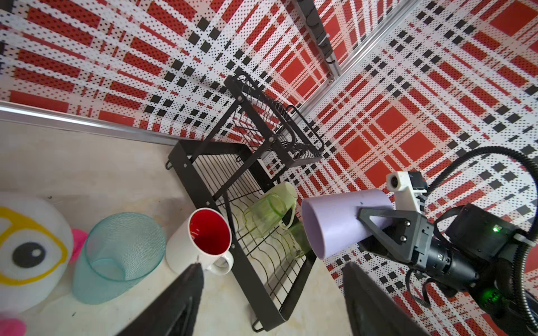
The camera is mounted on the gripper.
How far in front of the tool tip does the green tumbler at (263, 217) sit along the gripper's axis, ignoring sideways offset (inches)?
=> Approximately 11.7 inches.
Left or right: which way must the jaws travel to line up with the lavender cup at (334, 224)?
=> Right, as far as I can tell.
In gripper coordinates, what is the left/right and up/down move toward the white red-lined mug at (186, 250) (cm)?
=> Move the gripper 13.4 centimetres to the left and 15.4 centimetres down.
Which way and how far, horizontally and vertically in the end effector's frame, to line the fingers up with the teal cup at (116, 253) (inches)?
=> To line the gripper up with the teal cup at (116, 253) in its own frame, it should move 8.6 inches to the left and 5.3 inches down.
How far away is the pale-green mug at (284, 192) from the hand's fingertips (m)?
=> About 0.441 metres.
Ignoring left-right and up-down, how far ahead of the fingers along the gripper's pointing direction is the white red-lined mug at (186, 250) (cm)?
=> Roughly 14.4 centimetres.
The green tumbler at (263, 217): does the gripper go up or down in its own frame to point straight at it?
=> In the tool frame, the vertical direction toward the green tumbler at (263, 217) is down.
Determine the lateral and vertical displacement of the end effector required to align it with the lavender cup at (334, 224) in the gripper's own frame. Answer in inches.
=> The in-plane displacement from the gripper axis to the lavender cup at (334, 224) amounts to 3.5 inches to the right and 3.9 inches down.
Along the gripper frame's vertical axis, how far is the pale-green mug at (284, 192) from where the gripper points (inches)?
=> The gripper's vertical error to the pale-green mug at (284, 192), expressed in its own frame, is 8.5 inches down.
